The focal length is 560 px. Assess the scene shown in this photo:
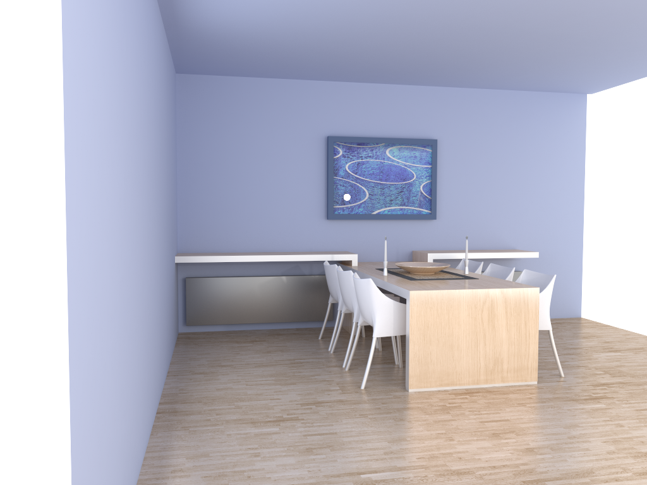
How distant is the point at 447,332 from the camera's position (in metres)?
3.99

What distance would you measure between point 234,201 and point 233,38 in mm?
1844

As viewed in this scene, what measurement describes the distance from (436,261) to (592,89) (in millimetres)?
2672

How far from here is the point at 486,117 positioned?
6.47 meters

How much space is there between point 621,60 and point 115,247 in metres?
5.06

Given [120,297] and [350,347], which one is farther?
[350,347]

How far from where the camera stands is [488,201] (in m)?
6.53

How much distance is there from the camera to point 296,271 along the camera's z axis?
20.1 ft

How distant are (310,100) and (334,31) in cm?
166

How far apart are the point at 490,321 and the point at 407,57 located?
8.43ft

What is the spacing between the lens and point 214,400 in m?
3.76

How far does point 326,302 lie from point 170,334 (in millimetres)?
1924

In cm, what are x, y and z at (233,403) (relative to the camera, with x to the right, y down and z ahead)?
(-60, 106, 371)

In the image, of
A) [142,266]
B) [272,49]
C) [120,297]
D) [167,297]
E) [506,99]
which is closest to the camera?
[120,297]

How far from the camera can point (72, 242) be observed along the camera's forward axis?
4.73ft

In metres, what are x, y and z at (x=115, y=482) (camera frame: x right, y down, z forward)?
(-0.76, 0.87, 2.04)

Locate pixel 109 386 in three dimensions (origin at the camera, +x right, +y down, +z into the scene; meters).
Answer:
(-0.74, 0.50, 1.94)

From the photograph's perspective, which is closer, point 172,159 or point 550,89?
point 172,159

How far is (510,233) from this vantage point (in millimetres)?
6603

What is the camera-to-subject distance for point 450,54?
507cm

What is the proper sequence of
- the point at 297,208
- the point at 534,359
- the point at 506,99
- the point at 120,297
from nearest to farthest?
the point at 120,297 < the point at 534,359 < the point at 297,208 < the point at 506,99

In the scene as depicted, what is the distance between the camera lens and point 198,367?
180 inches

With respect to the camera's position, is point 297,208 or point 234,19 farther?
point 297,208
